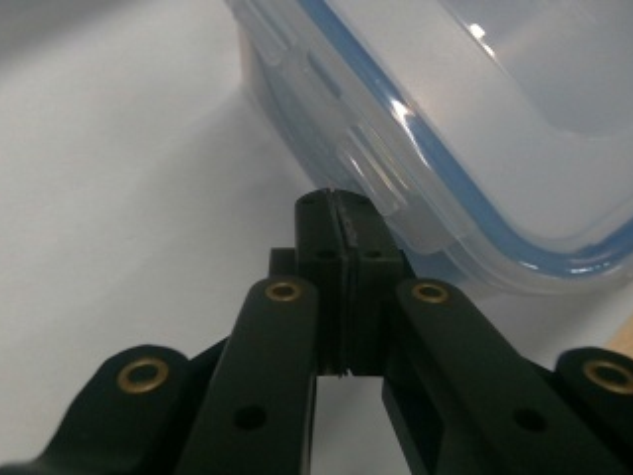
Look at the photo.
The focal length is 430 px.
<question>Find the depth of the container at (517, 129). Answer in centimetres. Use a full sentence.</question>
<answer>The container at (517, 129) appears at a camera distance of 17 centimetres.</answer>
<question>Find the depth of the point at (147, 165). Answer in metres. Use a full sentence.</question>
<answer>The point at (147, 165) lies at roughly 0.14 metres from the camera.</answer>
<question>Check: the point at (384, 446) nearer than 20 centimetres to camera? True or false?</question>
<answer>True</answer>
